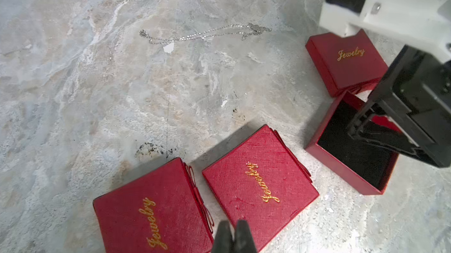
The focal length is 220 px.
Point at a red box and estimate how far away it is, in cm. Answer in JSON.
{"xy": [349, 62], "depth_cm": 29.5}
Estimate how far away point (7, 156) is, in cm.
24.0
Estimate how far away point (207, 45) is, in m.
0.314
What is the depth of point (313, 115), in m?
0.284
